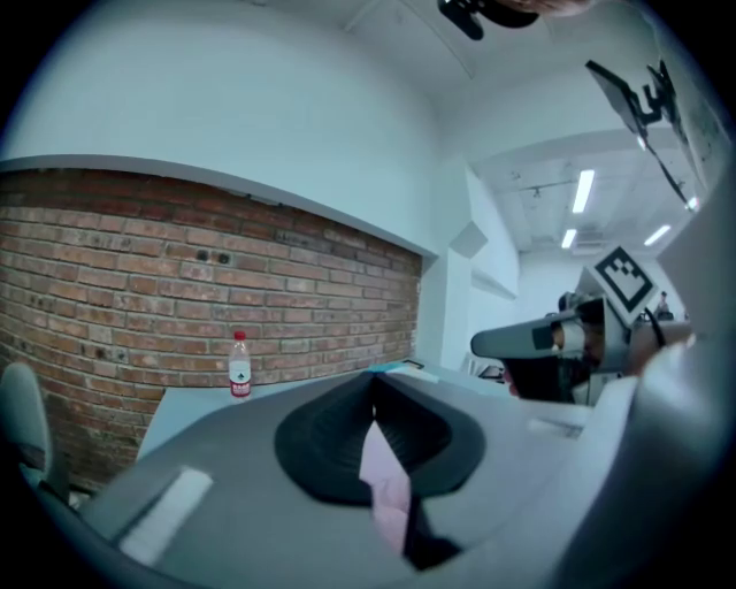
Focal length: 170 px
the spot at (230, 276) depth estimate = 48.2 centimetres
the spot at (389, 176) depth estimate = 76.4 centimetres
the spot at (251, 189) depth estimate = 44.3 centimetres
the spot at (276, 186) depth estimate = 45.0 centimetres
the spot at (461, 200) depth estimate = 94.5 centimetres
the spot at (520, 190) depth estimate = 209.3 centimetres
